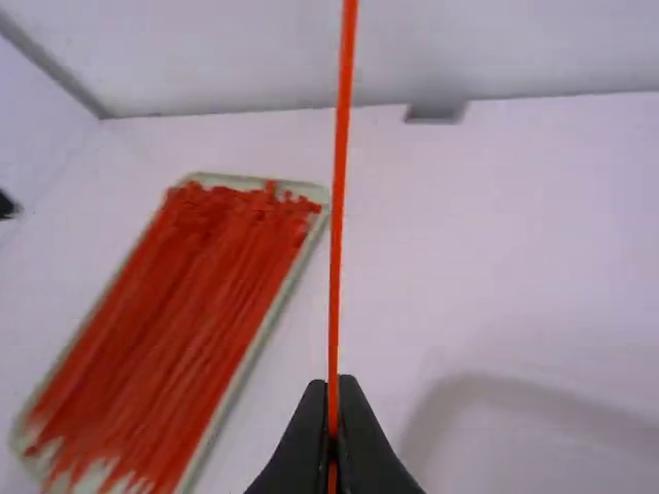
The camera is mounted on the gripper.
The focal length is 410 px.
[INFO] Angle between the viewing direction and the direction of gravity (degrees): 42°
